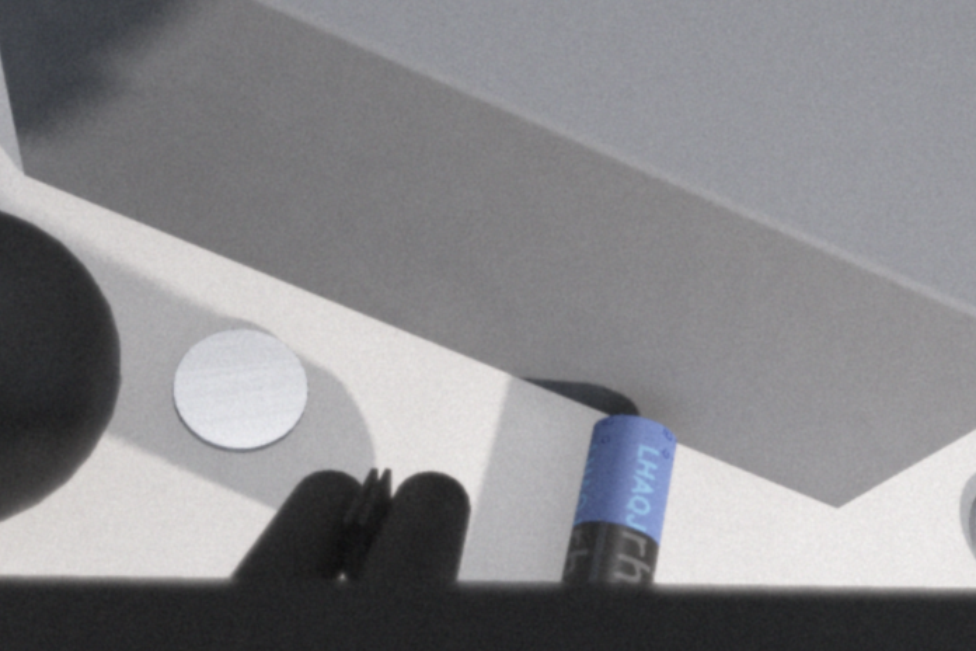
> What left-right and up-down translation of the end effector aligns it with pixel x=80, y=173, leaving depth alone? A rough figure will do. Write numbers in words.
Five centimetres to the left, then five centimetres up
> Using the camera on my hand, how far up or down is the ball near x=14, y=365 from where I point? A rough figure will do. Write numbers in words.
Three centimetres up
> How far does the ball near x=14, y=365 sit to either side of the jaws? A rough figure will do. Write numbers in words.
Four centimetres to the left
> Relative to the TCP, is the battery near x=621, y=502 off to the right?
Yes
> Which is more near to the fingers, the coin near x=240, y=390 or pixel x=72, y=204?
The coin near x=240, y=390
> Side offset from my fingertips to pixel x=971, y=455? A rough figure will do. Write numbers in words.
Eleven centimetres to the right
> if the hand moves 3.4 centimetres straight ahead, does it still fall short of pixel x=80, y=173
No
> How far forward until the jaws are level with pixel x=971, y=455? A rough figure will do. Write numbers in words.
Five centimetres
